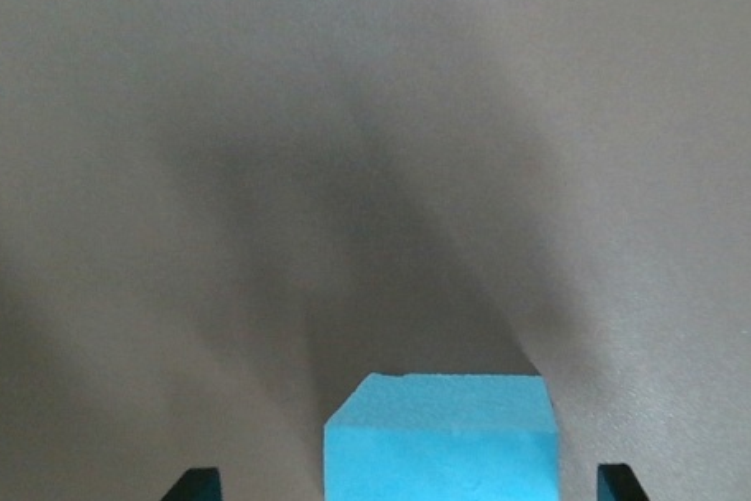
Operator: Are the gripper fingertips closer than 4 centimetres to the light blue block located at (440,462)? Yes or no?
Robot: Yes.
